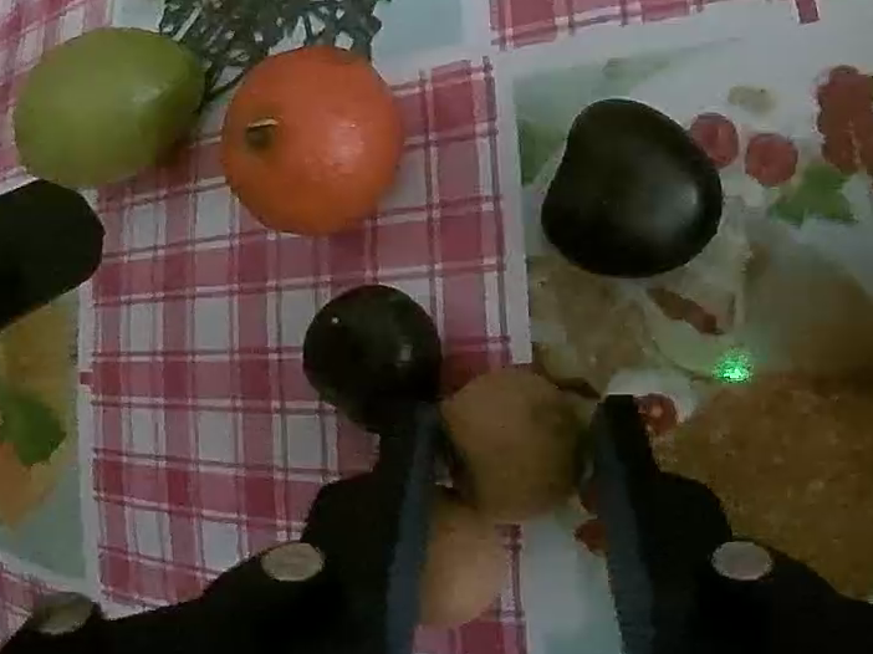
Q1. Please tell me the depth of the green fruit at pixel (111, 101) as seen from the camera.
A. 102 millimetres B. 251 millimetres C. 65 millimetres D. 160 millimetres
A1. D. 160 millimetres

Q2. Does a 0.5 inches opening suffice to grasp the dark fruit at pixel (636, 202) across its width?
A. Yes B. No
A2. B. No

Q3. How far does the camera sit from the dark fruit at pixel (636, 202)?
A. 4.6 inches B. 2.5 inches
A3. A. 4.6 inches

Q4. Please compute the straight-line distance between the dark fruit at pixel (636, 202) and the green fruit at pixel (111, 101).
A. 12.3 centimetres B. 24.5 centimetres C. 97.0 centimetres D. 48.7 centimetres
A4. A. 12.3 centimetres

